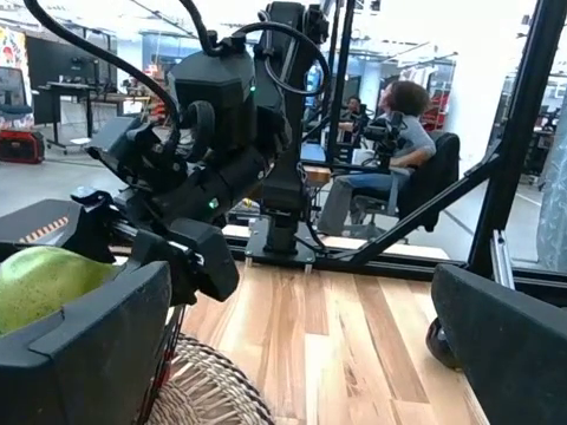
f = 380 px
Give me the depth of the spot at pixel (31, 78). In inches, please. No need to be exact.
183 in
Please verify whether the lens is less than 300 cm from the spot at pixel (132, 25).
no
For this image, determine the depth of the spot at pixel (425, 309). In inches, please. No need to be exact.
23 in
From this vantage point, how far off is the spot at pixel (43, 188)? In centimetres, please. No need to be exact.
354 cm
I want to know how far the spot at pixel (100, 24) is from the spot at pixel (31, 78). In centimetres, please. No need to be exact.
110 cm
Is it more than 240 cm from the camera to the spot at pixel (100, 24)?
yes
